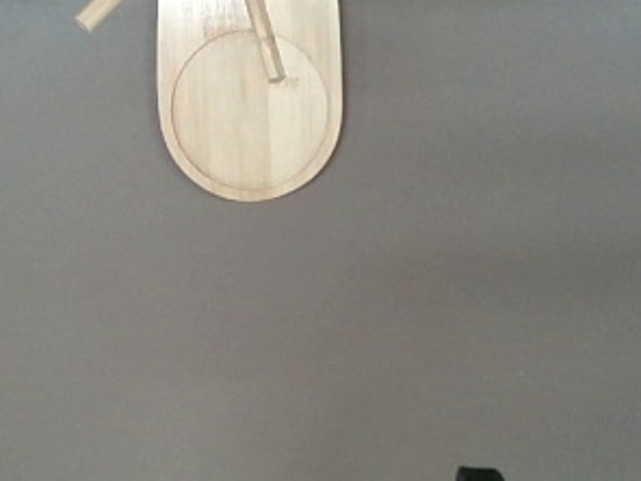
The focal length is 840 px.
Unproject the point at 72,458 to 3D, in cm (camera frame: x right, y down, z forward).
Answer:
(-20.6, 18.0, 69.0)

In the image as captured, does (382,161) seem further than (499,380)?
No

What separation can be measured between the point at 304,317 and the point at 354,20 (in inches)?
9.13

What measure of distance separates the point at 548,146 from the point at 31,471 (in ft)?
1.615

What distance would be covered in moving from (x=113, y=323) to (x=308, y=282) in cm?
15.9

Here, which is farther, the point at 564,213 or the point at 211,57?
the point at 564,213

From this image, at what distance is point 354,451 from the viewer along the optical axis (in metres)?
0.696

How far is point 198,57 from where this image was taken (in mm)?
612

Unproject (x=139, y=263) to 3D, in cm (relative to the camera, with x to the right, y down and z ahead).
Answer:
(-14.3, 1.8, 65.5)

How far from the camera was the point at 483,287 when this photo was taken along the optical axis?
66.7cm

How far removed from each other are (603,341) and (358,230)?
8.37 inches

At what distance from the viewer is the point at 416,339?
675 mm

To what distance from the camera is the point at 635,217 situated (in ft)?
2.160

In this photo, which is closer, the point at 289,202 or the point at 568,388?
the point at 289,202

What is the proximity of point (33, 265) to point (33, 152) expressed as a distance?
0.090 metres

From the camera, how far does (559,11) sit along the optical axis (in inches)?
24.48

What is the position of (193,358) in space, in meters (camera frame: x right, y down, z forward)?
(-0.102, 0.094, 0.674)

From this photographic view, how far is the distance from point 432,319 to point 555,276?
0.330 feet

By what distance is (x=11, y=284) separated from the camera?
0.655 m

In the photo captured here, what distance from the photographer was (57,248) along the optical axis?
650 millimetres

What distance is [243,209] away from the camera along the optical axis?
647 mm
